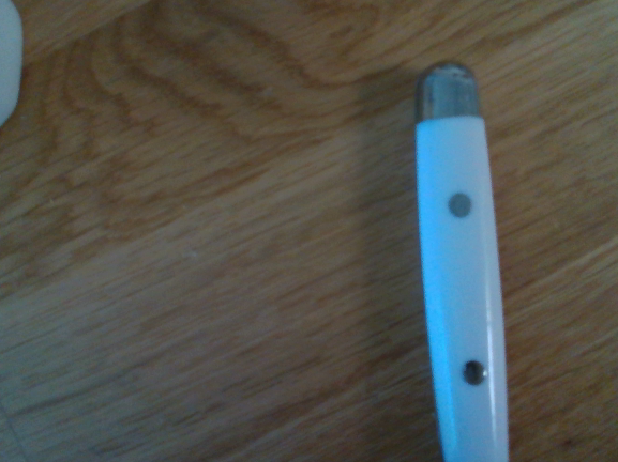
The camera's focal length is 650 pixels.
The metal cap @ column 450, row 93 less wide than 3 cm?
Yes.
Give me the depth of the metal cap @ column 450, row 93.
5.6 in.
